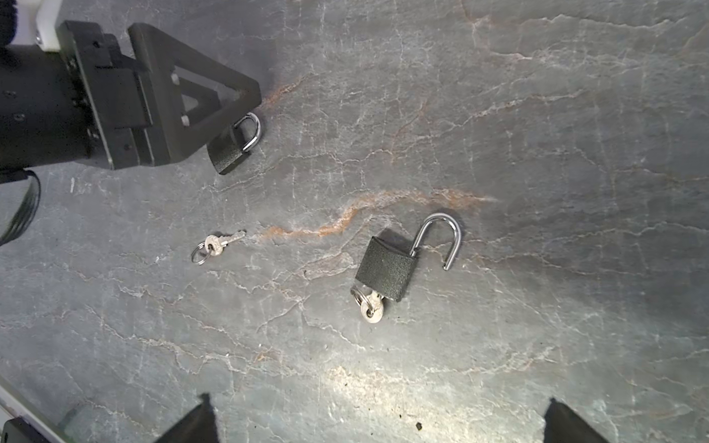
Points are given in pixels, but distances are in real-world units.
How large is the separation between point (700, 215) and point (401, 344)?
0.546 feet

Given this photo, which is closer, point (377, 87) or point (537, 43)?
point (537, 43)

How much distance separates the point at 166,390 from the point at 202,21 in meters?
0.306

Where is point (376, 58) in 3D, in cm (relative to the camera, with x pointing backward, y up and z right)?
(-23.6, 10.5, 1.6)

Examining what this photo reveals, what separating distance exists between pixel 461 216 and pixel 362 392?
0.124 metres

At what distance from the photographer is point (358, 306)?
0.226m

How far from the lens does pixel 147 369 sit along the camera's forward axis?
316 millimetres

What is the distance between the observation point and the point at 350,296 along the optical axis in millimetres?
230

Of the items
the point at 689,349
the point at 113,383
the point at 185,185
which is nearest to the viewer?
the point at 689,349

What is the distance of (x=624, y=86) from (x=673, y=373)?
136 millimetres

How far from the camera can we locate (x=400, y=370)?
210 mm

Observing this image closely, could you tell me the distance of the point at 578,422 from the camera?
0.074 m

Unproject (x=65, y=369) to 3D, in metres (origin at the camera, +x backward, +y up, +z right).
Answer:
(-0.372, -0.144, -0.296)

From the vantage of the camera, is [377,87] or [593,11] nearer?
[593,11]

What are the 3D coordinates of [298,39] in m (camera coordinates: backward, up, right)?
(-0.269, 0.131, -0.042)

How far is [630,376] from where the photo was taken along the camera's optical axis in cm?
15.7

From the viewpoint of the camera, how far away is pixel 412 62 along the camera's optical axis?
224 mm

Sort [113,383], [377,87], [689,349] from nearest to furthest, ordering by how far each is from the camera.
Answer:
[689,349] → [377,87] → [113,383]

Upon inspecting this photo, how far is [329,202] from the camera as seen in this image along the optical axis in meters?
0.244

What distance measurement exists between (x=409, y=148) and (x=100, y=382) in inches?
14.22

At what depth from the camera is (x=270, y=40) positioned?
28.2 centimetres

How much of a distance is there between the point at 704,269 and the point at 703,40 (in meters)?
0.105

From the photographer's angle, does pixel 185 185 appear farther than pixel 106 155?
Yes
